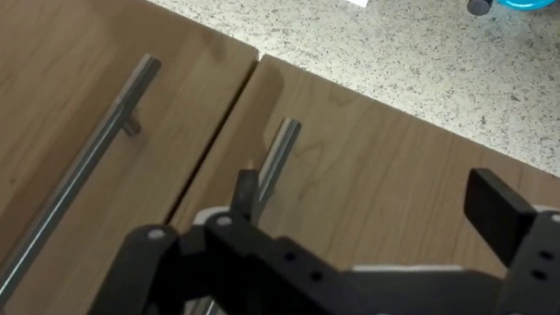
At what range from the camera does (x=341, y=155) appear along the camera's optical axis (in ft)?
0.807

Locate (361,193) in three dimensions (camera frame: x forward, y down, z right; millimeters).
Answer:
(239, 23, 51)

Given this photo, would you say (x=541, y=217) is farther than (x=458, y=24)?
No

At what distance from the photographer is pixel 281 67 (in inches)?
10.36

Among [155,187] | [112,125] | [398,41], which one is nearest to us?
[112,125]

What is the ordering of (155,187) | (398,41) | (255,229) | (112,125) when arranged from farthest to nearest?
(398,41) > (155,187) > (112,125) > (255,229)

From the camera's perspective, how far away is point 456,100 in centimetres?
59.3

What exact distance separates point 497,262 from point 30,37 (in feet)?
1.092

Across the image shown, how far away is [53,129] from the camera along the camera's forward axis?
0.801 feet

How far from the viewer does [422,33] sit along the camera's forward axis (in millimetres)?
625

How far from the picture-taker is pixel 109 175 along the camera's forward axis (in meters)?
0.238

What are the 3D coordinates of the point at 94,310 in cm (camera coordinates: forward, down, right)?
(8.4, 3.2, -3.9)

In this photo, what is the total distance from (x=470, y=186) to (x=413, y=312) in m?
0.093

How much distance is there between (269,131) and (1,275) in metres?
0.158

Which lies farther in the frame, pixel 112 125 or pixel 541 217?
pixel 112 125

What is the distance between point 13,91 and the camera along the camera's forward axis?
0.817ft

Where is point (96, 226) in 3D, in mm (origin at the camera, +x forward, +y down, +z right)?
(229, 40, -107)

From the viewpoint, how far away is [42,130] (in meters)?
0.243

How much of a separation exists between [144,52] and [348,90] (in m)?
0.141

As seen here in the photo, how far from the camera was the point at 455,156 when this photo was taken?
25.0 cm

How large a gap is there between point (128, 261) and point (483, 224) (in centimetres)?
12.5

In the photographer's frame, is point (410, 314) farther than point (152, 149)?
No

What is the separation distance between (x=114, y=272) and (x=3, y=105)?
0.691ft
